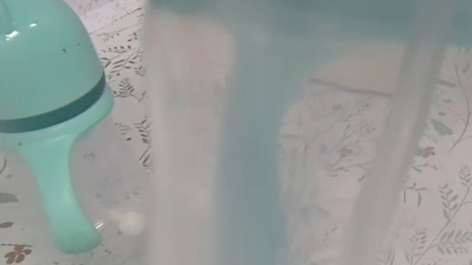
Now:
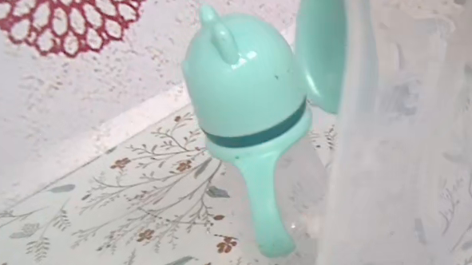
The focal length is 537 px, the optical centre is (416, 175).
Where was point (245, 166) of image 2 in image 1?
[31, 153]
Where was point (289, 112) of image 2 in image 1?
[84, 89]
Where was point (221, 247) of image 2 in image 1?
[11, 257]
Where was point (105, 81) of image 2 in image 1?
out of view
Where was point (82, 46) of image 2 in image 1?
out of view
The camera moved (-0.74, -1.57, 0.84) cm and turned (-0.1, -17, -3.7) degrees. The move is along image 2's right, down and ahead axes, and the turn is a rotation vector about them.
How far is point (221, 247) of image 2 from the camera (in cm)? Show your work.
In image 1: (11, 257)
Lens distortion: small, but non-square pixels can throw off triangulation
Depth: about 44.6 cm
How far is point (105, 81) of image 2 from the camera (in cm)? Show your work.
In image 1: out of view, so can't triangulate
Depth: about 58.0 cm
